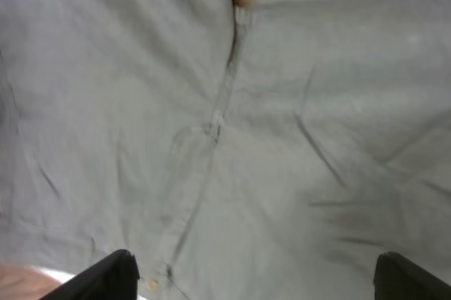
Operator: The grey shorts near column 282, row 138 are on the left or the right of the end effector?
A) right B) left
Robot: A
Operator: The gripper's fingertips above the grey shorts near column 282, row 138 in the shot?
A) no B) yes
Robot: A
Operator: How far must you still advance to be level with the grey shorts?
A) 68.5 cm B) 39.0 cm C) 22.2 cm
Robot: C
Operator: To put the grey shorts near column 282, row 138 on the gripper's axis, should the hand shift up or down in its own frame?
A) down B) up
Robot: A
